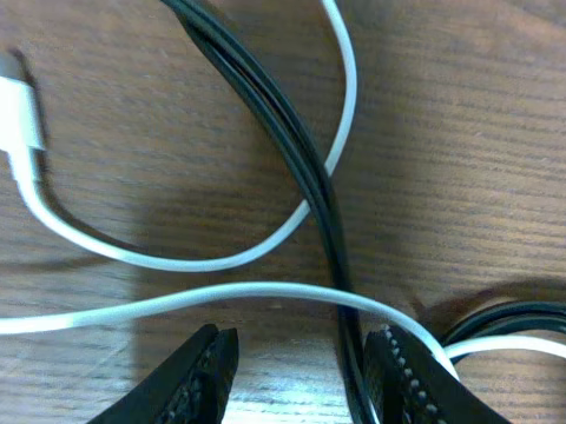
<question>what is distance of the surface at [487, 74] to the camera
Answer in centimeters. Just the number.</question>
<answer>11.4</answer>
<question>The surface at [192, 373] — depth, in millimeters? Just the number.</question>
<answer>73</answer>
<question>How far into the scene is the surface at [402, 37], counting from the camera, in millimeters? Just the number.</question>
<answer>111</answer>
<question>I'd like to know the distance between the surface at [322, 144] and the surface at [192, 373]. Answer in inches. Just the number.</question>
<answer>2.7</answer>
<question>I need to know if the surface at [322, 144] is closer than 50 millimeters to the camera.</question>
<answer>no</answer>
